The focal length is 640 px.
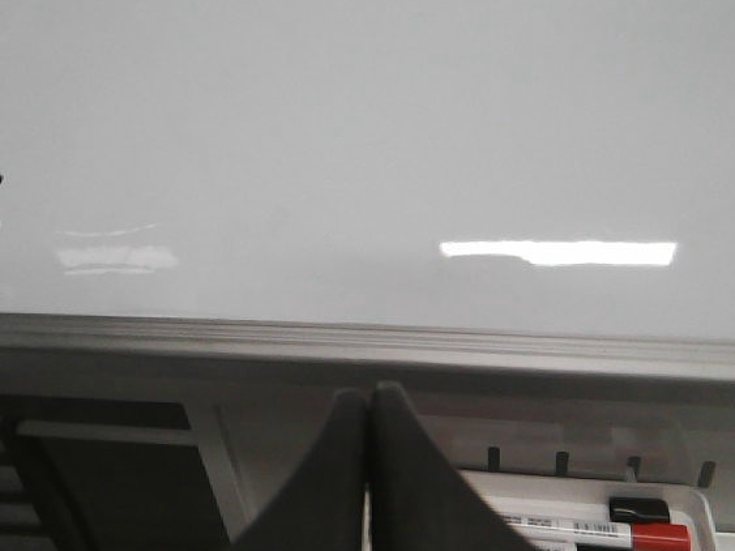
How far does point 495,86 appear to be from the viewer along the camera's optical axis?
0.291 meters

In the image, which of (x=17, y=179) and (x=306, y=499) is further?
(x=17, y=179)

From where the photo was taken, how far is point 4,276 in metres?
0.347

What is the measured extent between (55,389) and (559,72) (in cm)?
34.8

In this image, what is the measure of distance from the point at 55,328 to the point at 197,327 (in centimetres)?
7.9

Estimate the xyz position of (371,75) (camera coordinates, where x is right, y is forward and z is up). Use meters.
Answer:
(0.002, 0.302, 0.095)

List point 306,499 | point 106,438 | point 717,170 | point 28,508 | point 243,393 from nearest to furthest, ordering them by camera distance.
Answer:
point 306,499 → point 717,170 → point 243,393 → point 106,438 → point 28,508

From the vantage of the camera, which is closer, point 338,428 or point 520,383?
point 338,428

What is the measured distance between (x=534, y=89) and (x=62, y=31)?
0.800 ft

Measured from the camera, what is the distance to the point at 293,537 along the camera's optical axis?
2.77 inches

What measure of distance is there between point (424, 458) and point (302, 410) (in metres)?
0.316

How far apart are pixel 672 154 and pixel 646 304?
0.066 meters

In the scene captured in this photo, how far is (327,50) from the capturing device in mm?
306

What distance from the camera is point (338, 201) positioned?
309 mm

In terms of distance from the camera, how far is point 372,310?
308 millimetres

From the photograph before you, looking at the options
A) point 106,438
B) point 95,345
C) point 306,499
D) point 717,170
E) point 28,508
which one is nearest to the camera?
point 306,499

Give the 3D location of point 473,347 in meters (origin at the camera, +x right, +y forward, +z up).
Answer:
(0.049, 0.298, -0.034)

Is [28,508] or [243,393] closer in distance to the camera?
[243,393]

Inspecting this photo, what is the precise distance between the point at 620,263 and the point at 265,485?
0.281 meters

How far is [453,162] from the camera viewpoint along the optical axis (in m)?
0.297

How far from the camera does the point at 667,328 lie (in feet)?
0.929

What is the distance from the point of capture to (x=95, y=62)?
331 millimetres

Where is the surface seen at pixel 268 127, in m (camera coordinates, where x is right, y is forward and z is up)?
(-0.049, 0.314, 0.073)
